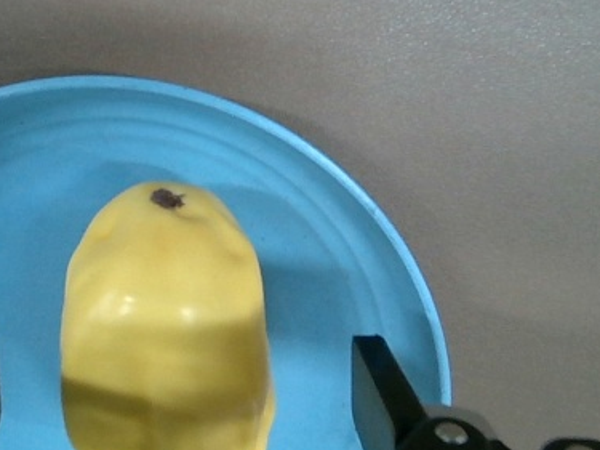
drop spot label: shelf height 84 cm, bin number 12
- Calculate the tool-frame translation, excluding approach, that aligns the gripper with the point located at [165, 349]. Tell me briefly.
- Move 0.0 centimetres left and 2.1 centimetres up.
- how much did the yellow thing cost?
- i can't tell what it cost just from a photo.
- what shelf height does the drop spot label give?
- the label gives a shelf height of 84 cm.
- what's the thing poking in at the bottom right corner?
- it's a black piece with a screw in it, most likely part of the gripper.
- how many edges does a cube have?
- twelve edges
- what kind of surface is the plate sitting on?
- it's sitting on a plain grayish-brown surface.
